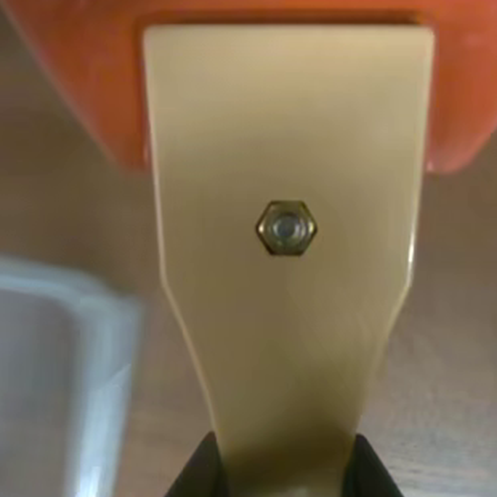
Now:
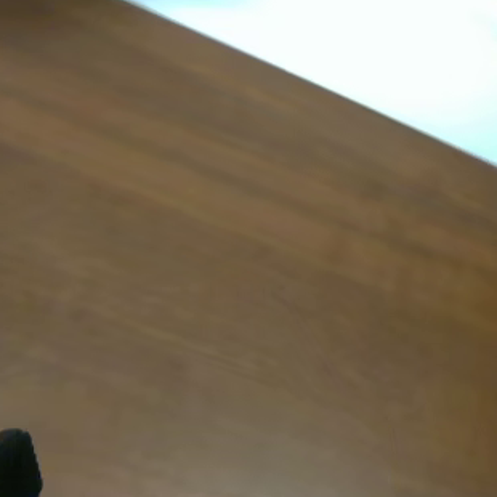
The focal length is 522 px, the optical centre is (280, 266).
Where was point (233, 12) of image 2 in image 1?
out of view
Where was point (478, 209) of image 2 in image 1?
out of view
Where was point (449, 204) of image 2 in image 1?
out of view
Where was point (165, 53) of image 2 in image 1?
out of view
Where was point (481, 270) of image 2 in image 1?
out of view
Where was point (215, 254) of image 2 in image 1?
hidden
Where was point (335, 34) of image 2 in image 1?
out of view
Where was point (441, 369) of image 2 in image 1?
out of view
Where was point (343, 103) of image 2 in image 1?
out of view
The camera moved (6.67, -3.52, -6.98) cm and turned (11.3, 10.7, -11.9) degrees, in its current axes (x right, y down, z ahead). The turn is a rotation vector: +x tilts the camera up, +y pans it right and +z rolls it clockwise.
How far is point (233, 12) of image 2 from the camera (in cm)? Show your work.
Same point in image 1: out of view, so can't triangulate
Estimated depth ≈ 39.7 cm
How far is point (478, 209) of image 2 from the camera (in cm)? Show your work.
Same point in image 1: out of view, so can't triangulate
Estimated depth ≈ 46.2 cm
